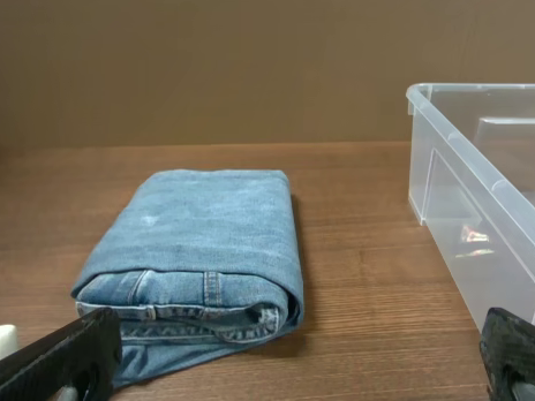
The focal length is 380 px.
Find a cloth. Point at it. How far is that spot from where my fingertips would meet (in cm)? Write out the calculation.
Where the fingertips would meet: pixel (301, 327), depth ≈ 9.5 cm
Cloth: pixel (191, 269), depth ≈ 28.1 cm
Forward = object depth - fingertip depth = 28.1 - 9.5 = 18.6 cm
Right of the fingertips ≈ -8.4 cm
Down from the fingertips ≈ 2.2 cm
Total distance = √(forward² + right² + down²) = √(18.6² + (-8.4)² + 2.2²) = 20.5 cm
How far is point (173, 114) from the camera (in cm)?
58.8
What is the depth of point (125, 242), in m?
0.32
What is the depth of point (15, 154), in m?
0.58
